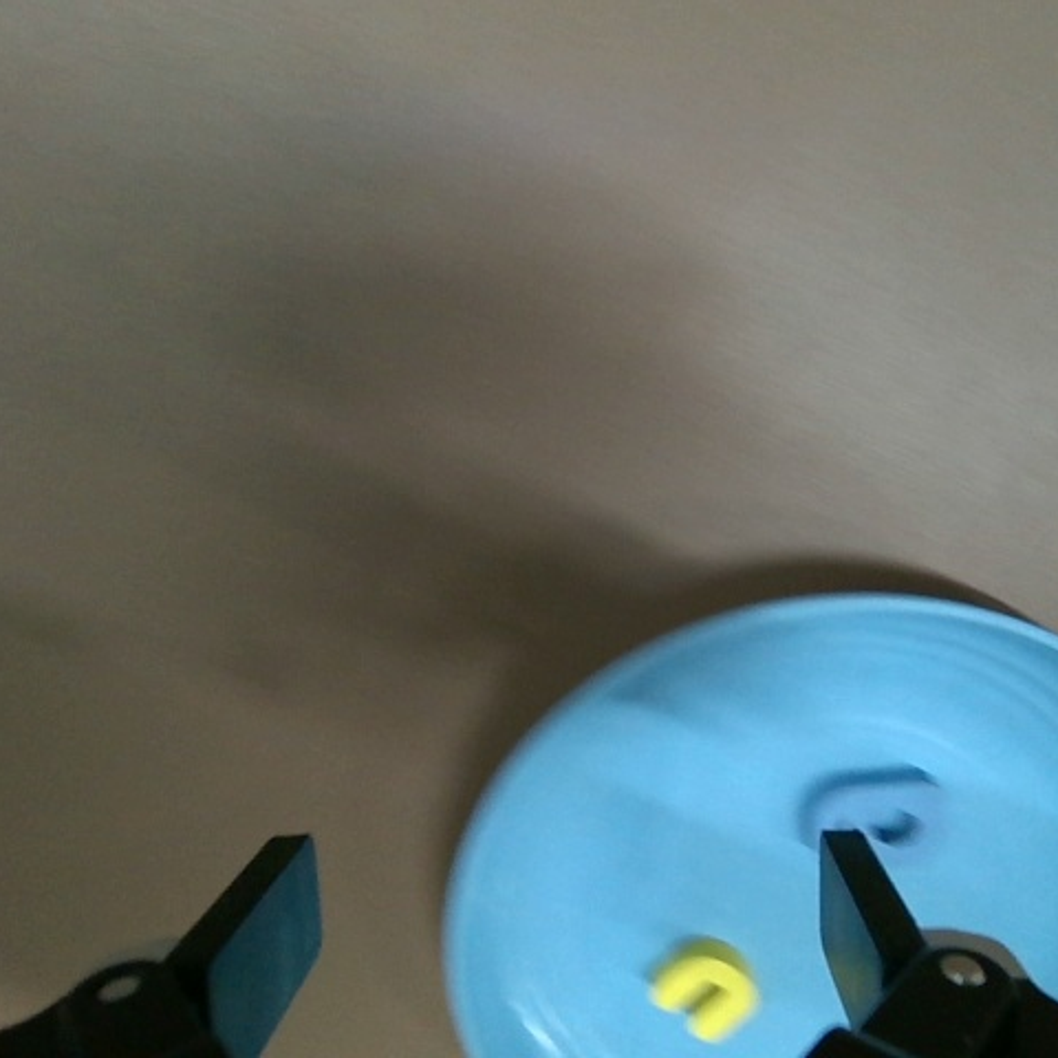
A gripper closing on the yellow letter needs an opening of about 2.6 centimeters.
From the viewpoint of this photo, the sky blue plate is 20.8 centimeters away.
